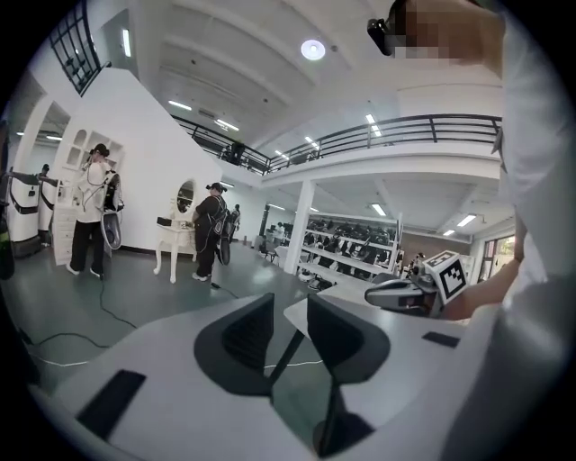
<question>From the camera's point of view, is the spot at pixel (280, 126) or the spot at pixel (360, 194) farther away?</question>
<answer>the spot at pixel (280, 126)</answer>
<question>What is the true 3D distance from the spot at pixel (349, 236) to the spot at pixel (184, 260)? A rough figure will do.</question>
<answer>11ft</answer>
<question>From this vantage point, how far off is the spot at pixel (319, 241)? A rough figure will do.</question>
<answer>12ft</answer>
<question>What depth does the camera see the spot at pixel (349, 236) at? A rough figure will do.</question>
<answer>8ft</answer>
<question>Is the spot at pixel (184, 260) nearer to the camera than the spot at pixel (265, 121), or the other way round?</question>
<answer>the spot at pixel (184, 260)</answer>
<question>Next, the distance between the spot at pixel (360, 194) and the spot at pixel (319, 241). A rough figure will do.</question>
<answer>7ft</answer>
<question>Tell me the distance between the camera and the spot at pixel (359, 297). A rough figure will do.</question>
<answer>3ft</answer>
